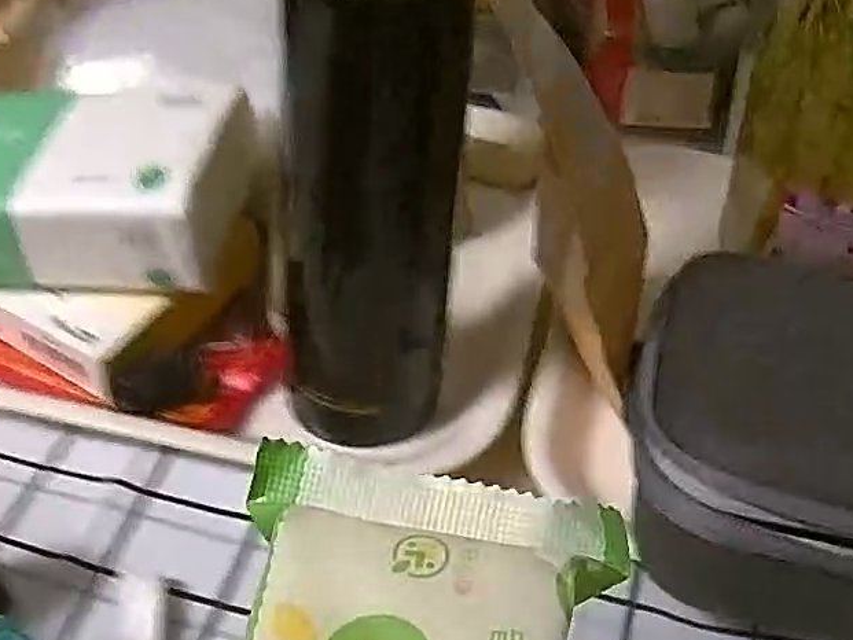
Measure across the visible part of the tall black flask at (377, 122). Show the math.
Actual size ≈ 5.8 cm
Edges: (285, 114), (463, 131)
Apparent size = √((463 − 285)² + (131 − 114)²) = 179 px
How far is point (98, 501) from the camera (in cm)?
38.6
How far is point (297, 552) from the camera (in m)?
0.14
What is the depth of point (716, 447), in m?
0.31
